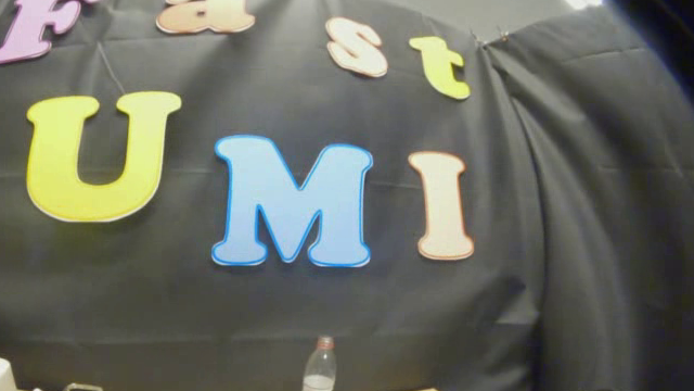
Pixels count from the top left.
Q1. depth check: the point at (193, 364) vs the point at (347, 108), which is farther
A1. The point at (347, 108) is more distant.

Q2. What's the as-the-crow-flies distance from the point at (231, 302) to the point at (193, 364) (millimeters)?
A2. About 178 millimetres.

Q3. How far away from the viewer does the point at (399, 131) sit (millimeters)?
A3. 848 millimetres, roughly.

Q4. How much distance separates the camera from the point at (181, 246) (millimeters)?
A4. Estimated at 607 millimetres.

